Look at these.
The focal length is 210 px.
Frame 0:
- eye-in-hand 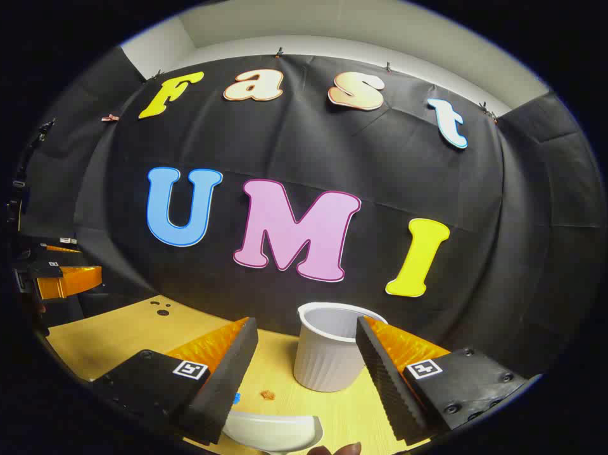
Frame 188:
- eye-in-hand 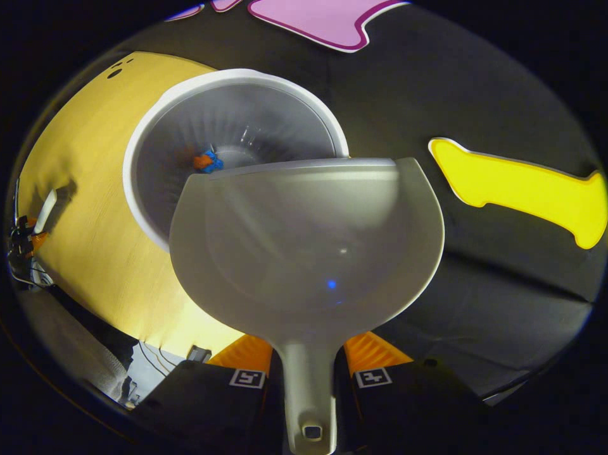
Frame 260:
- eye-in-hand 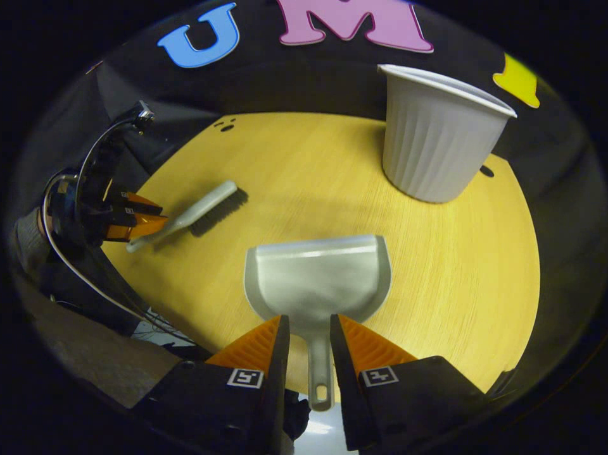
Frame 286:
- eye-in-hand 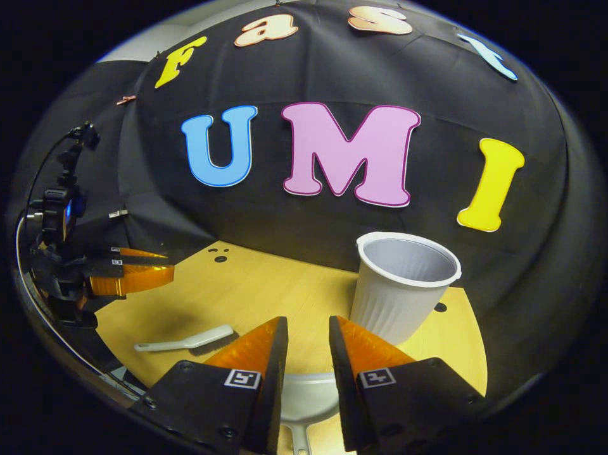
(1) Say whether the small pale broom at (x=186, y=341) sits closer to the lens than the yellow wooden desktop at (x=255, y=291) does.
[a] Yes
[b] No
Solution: a
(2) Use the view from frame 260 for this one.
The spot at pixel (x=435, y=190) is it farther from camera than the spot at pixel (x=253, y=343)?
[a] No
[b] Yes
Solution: b
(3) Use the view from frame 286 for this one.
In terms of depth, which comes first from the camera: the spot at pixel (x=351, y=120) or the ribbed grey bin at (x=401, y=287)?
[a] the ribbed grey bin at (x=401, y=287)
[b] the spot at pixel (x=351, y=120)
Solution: a
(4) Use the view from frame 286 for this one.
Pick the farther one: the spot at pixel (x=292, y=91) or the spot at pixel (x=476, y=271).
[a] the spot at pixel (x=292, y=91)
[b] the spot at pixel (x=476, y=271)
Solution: b
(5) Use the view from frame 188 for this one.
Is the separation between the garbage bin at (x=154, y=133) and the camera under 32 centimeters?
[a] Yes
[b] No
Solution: a
